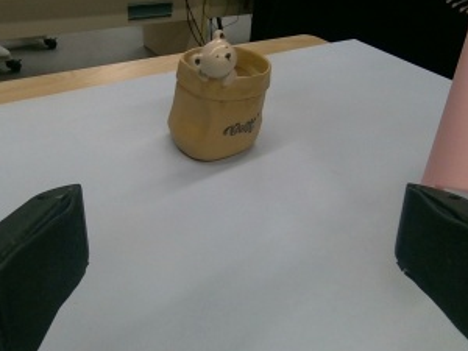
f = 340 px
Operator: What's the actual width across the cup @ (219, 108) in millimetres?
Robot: 75 millimeters
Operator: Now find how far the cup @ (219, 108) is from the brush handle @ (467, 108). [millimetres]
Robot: 158 millimeters
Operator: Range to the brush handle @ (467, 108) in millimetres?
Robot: 186 millimeters
